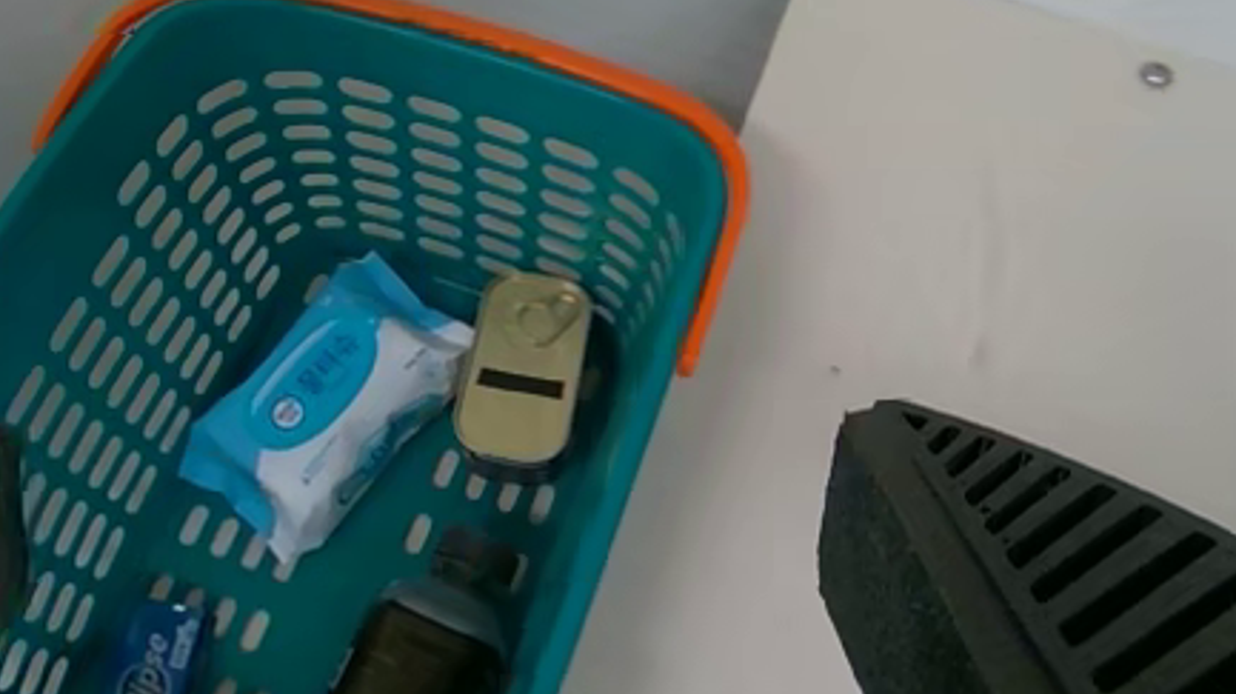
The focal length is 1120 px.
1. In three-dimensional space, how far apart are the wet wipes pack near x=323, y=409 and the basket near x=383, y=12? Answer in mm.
188
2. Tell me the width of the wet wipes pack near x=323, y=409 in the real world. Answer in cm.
8
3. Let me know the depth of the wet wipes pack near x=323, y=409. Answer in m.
0.54
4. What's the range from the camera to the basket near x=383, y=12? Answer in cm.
48
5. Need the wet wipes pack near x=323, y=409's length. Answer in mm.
141
